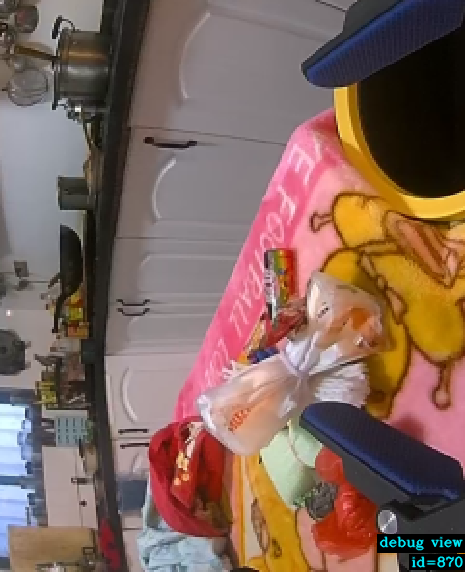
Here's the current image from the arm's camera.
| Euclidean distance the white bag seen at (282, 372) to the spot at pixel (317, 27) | 29.6 inches |
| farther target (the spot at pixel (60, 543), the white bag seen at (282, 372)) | the spot at pixel (60, 543) |
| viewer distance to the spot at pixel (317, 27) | 27.2 inches |
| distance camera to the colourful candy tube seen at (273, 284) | 16.2 inches |
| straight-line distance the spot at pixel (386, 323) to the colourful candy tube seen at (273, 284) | 6.0 inches |
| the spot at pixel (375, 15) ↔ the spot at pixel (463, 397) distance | 9.1 inches |
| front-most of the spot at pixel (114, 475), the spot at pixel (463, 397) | the spot at pixel (463, 397) |
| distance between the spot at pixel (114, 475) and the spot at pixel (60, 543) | 27.5 inches |
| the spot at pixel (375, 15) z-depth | 2.7 inches |
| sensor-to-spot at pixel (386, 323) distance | 11.2 inches |
